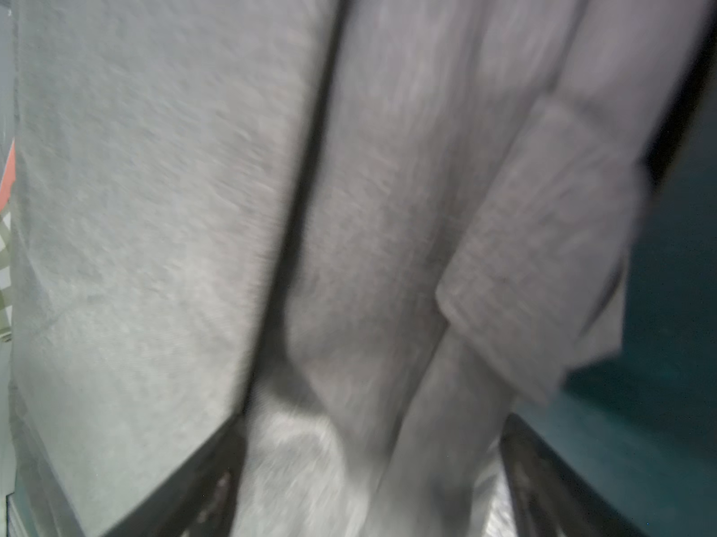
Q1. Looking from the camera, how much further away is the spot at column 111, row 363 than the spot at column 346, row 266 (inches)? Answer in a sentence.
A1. The depth of the spot at column 111, row 363 exceeds that of the spot at column 346, row 266 by 2.0 in.

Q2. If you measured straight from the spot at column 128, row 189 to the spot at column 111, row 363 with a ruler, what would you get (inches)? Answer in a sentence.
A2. distance from the spot at column 128, row 189 to the spot at column 111, row 363 is roughly 3.1 in

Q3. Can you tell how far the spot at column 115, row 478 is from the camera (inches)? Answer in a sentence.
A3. The distance between the lens and the spot at column 115, row 478 is 6.3 in.

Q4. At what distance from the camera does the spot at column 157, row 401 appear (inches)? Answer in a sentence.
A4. The distance from the camera to the spot at column 157, row 401 is 5.2 in.

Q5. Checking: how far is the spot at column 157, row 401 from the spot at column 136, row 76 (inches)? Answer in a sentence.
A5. The spot at column 136, row 76 lies at a distance from the spot at column 157, row 401 of about 4.8 in.

